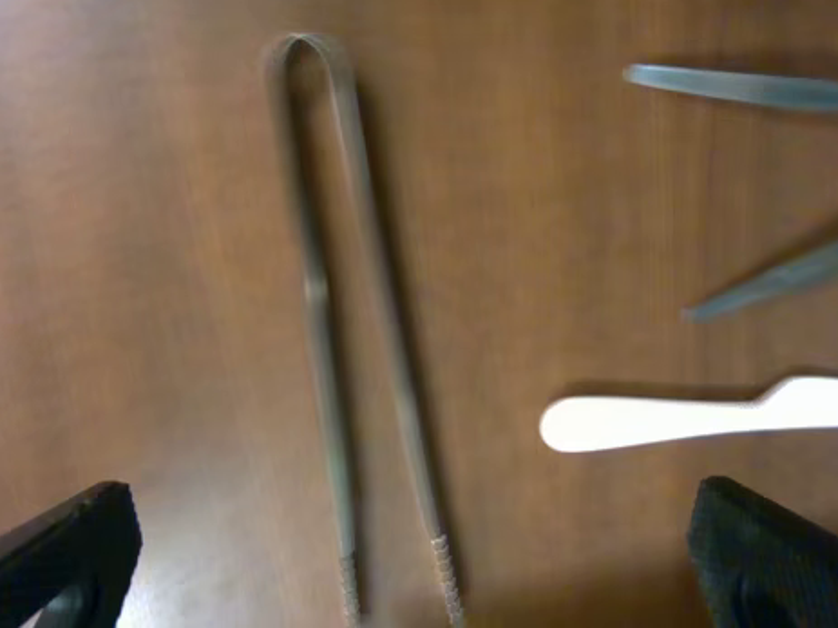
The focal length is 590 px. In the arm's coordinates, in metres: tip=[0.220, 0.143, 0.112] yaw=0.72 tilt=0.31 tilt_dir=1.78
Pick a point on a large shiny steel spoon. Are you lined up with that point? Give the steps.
Large shiny steel spoon: at (784, 93)
Going straight down, the gripper lands at: (361, 335)
Offset right in the image ~ 0.156 m
Offset up in the image ~ 0.090 m
Image right, in the arm's axes = (cos(yaw), sin(yaw)) = (cos(0.72), sin(0.72)) = (0.752, 0.659)
Image up, in the arm's axes = (-sin(yaw), cos(yaw)) = (-0.659, 0.752)
Move = offset right * image right + offset up * image up = 0.156 * (0.752, 0.659) + 0.090 * (-0.659, 0.752) = (0.058, 0.170) m
New position = tip + move = (0.220, 0.143) + (0.058, 0.170) = (0.278, 0.313) m
Length of the move = sqrt(0.058**2 + 0.170**2) = 0.180 m
Lined up (within 0.02 m)? 0.180 >= 0.02, so no
